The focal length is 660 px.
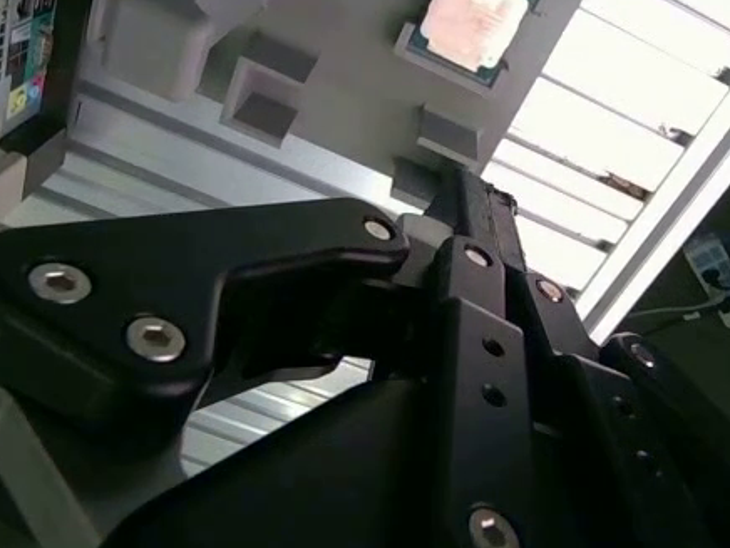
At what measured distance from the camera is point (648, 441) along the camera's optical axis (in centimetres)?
8.6

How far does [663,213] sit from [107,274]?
0.367 metres

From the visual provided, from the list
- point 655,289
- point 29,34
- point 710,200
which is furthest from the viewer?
point 655,289

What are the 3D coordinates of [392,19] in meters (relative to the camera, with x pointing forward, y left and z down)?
(0.330, -0.014, -0.129)

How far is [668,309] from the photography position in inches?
54.22

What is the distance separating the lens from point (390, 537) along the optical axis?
0.221ft

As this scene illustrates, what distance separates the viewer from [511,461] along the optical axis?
73mm

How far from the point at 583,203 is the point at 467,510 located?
348mm

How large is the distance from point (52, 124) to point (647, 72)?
12.68 inches

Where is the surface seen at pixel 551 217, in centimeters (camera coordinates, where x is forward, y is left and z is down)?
(39.1, -11.3, -3.4)

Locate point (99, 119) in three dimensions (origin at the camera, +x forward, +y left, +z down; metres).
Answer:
(0.390, 0.152, -0.089)

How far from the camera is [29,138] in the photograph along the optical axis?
1.164ft

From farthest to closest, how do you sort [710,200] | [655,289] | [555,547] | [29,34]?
[655,289] → [710,200] → [29,34] → [555,547]

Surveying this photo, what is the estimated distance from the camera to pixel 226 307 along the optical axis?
0.298ft

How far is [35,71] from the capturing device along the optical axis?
0.346 m

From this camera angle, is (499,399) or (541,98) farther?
(541,98)

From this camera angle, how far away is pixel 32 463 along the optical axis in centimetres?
7.2

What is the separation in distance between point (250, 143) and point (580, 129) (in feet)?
0.617

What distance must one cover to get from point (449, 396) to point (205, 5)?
200 mm

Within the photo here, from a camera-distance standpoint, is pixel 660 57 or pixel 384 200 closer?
pixel 660 57

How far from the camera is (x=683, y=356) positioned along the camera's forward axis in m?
1.449

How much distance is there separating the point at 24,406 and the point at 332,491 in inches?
1.32

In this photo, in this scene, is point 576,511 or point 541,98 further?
point 541,98
